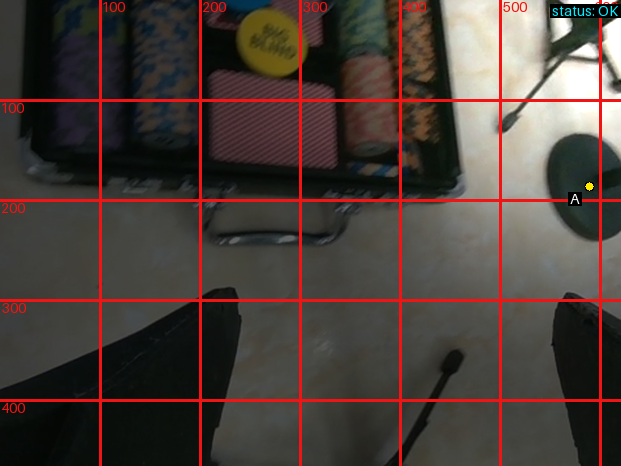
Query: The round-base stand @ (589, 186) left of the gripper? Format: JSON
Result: {"result": false}
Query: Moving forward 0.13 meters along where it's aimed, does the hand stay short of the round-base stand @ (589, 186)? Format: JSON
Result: {"result": true}
